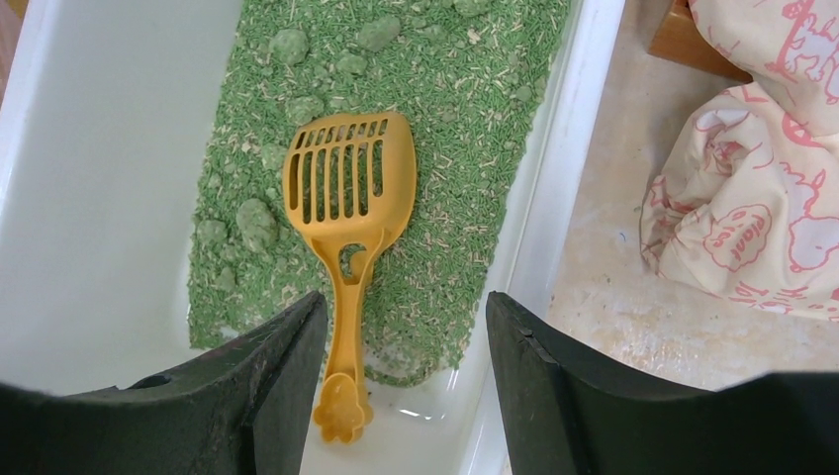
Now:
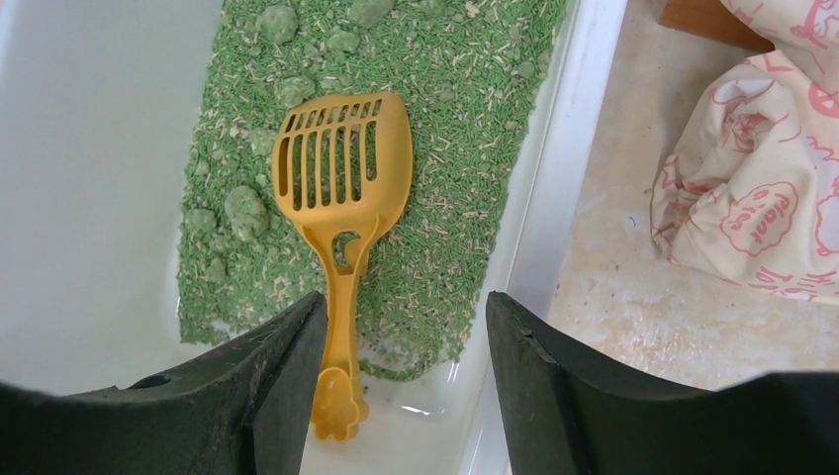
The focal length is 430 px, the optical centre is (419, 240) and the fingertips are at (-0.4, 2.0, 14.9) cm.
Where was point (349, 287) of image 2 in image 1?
[355, 296]
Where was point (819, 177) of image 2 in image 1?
[790, 200]
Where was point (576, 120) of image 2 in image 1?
[570, 141]
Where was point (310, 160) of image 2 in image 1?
[318, 175]
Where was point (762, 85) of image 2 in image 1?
[738, 116]
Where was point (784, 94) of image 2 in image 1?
[758, 124]
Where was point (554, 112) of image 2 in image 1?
[550, 133]
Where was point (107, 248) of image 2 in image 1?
[123, 257]
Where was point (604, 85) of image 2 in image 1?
[596, 110]
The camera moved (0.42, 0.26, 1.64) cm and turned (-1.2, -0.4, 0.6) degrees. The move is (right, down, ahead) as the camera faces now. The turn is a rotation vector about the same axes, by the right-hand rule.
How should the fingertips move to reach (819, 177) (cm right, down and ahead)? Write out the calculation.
Match in image 1: (790, 200)
Lens distortion: small
Corrected for the turn = (790, 200) rotated by (1.2, 0.4, -0.6) degrees = (796, 187)
Parallax in x = 796 - 819 = -23 px
Pixels from centre = 796 - 419 = 377 px
Depth = (focal length × move right - pixels from centre × move ahead) / parallax = (430 × 0.42 - 377 × 1.64) / (-23) = (180.6 - 618.28) / (-23) = -437.68 / (-23) = 19.0 cm
Right of the camera ≈ 18.0 cm
Down from the camera ≈ -2.8 cm
From the fingertips = (right, down, depth) - fingertips = (18.0, -2.8, 19.0) - (-0.4, 2.0, 14.9) = (18.4, -4.8, 4.1) cm
If I closed now, would that point be between the fingertips? no
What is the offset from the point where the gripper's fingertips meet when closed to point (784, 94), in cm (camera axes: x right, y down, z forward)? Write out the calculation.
Match in image 1: (758, 124)
Lens distortion: small
Corrected for the turn = (758, 124) rotated by (1.2, 0.4, -0.6) degrees = (764, 110)
Parallax in x = 764 - 784 = -20 px
Pixels from centre = 764 - 419 = 345 px
Depth = (focal length × move right - pixels from centre × move ahead) / parallax = (430 × 0.42 - 345 × 1.64) / (-20) = (180.6 - 565.8) / (-20) = -385.2 / (-20) = 19.3 cm
Right of the camera ≈ 16.6 cm
Down from the camera ≈ -6.6 cm
From the fingertips = (right, down, depth) - fingertips = (16.6, -6.6, 19.3) - (-0.4, 2.0, 14.9) = (17.0, -8.6, 4.4) cm
If I closed now, would that point be between the fingertips? no
